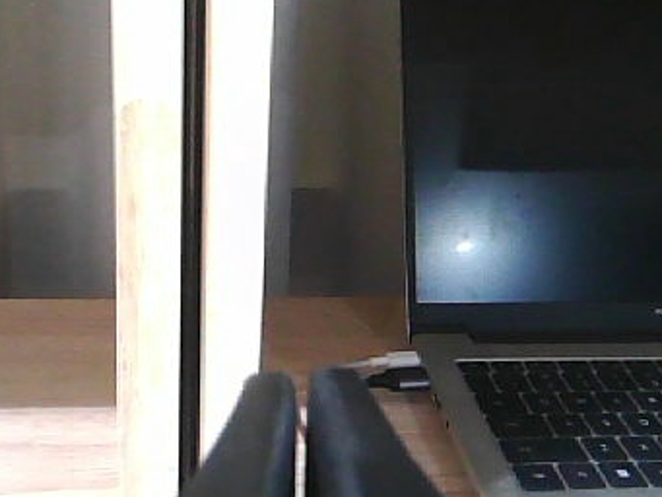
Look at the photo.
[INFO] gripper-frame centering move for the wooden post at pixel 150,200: 3.8 centimetres left, 2.5 centimetres down
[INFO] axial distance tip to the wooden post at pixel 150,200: 14.0 centimetres
